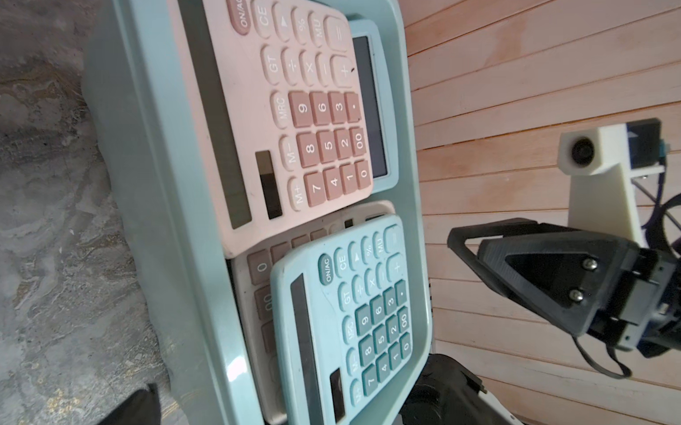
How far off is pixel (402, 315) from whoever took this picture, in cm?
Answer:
The depth of pixel (402, 315) is 23.6 cm.
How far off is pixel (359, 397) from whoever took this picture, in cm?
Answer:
The depth of pixel (359, 397) is 18.9 cm.
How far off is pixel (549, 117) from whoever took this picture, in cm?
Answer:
The depth of pixel (549, 117) is 57.5 cm.
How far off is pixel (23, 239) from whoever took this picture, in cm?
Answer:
The depth of pixel (23, 239) is 15.0 cm.
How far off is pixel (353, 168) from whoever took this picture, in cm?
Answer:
The depth of pixel (353, 168) is 20.0 cm.
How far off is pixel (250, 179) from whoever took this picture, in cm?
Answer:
The depth of pixel (250, 179) is 13.5 cm.
